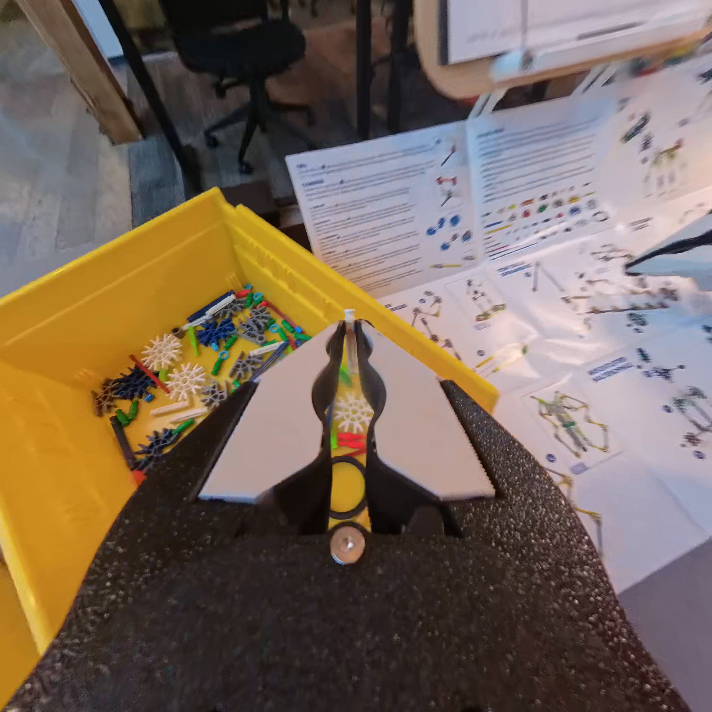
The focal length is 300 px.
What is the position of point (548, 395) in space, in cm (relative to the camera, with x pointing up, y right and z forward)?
(-3.6, 17.2, 26.7)

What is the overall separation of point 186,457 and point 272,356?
214 mm

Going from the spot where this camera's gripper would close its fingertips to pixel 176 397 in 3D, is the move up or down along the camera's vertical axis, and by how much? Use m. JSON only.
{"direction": "down", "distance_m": 0.052}

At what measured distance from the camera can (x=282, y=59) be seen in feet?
4.484

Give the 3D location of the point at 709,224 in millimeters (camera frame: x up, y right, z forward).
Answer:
(115, 310, 262)

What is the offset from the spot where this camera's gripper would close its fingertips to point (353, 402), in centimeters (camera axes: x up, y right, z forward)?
(-5.5, -0.2, 10.8)

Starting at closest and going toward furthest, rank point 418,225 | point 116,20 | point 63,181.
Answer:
point 418,225
point 116,20
point 63,181

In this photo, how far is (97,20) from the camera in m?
2.252

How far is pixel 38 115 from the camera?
2.059 meters

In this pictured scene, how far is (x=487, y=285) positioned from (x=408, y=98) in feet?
7.495

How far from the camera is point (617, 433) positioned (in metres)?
0.250

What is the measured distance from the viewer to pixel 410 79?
2070mm

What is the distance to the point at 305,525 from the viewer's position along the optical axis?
8.09 inches

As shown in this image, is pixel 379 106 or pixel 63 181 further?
pixel 379 106

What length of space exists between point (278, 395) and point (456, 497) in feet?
0.183

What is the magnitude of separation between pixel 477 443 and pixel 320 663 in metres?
0.054

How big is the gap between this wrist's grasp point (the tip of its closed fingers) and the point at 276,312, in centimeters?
18.6

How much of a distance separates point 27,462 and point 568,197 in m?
0.541

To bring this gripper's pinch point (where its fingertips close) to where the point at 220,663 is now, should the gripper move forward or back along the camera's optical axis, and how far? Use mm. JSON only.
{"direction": "back", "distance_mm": 113}

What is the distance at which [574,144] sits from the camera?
34.1cm

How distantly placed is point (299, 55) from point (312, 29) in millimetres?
1991

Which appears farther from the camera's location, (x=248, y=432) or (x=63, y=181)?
(x=63, y=181)

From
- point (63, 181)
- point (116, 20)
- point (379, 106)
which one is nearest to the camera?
point (116, 20)

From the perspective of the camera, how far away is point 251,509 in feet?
0.203

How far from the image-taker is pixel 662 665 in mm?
182

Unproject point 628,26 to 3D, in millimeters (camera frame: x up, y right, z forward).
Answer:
(271, 224, 246)
